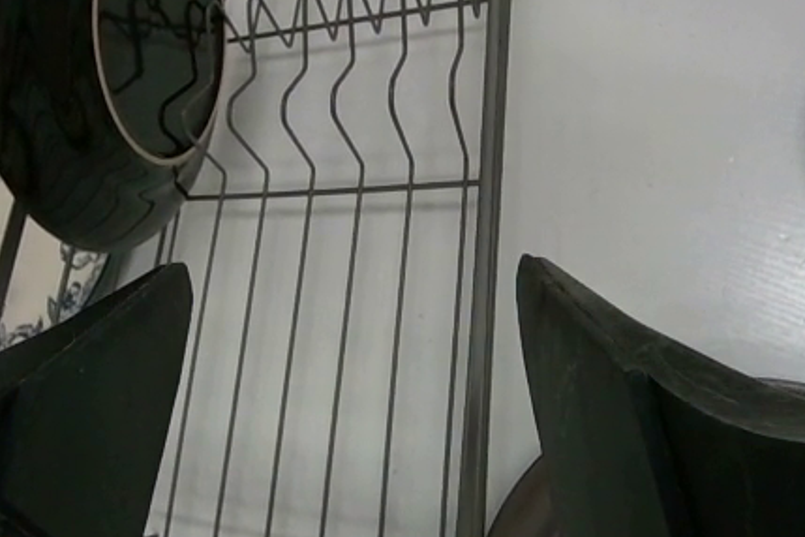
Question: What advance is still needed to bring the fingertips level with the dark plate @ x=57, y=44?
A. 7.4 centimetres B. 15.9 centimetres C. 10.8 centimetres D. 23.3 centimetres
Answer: B

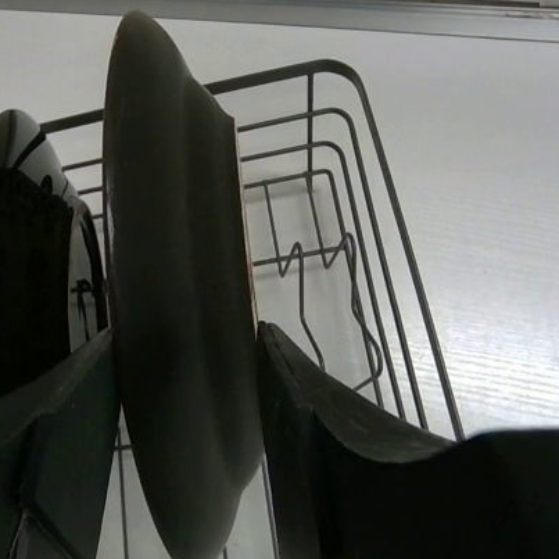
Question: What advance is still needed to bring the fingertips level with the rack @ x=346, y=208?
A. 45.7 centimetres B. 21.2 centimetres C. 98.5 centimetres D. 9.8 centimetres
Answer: B

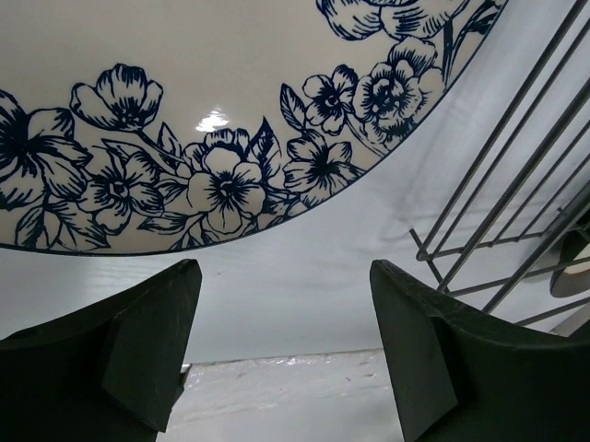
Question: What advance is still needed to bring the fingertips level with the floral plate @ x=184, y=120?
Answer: 2.2 centimetres

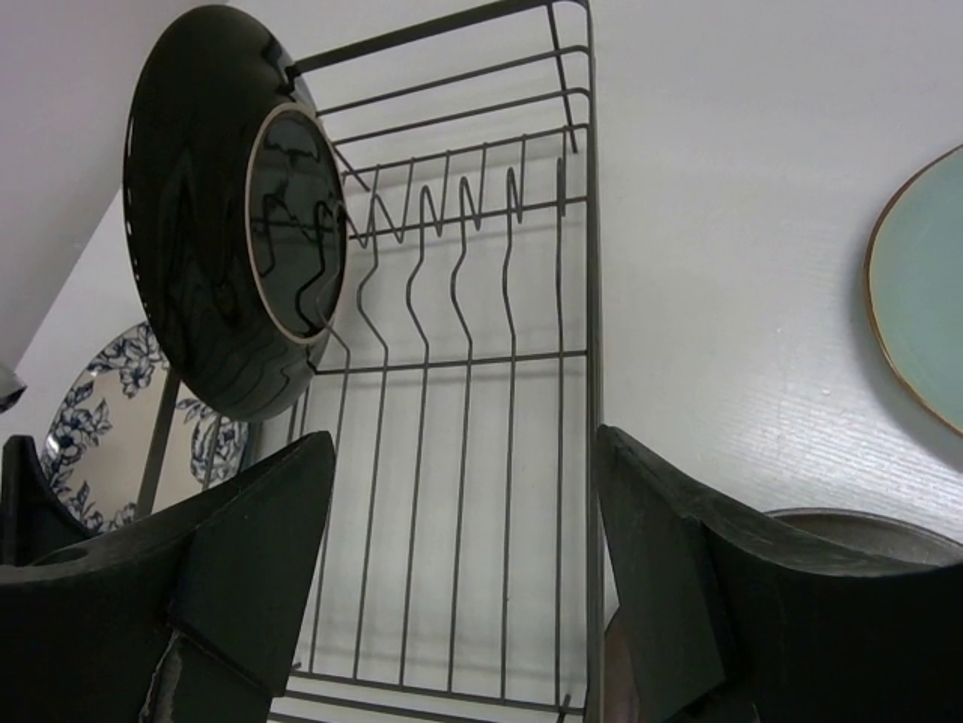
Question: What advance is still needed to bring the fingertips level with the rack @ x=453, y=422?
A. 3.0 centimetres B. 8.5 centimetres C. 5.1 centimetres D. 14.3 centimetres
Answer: D

